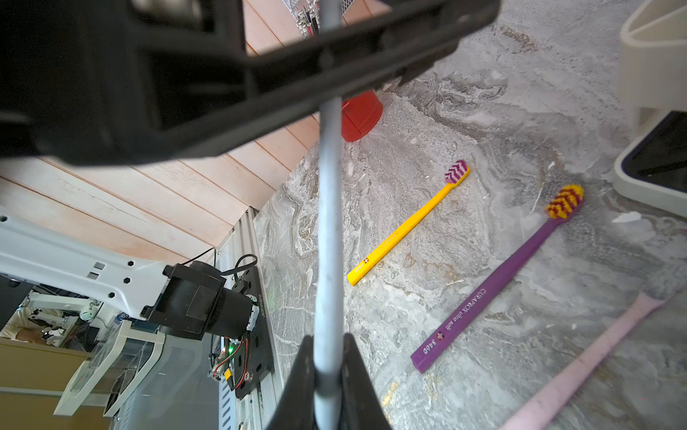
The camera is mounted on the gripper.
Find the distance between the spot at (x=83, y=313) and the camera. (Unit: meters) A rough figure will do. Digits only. 0.90
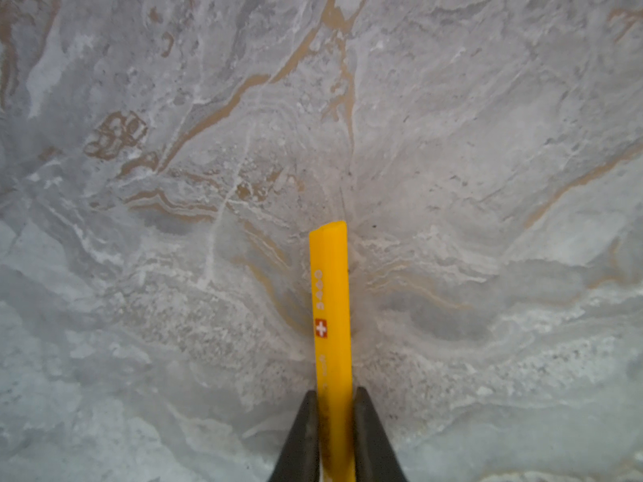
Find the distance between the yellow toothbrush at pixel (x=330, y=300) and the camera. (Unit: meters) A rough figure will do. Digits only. 0.08
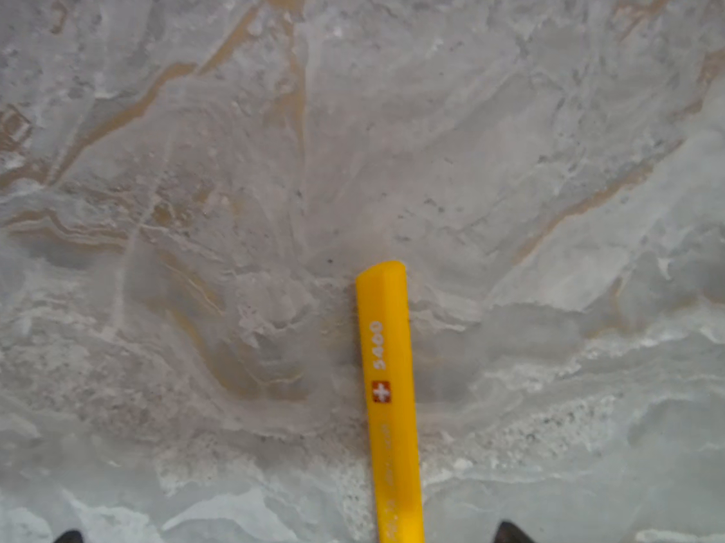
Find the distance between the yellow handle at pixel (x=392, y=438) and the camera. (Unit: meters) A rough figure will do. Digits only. 0.12
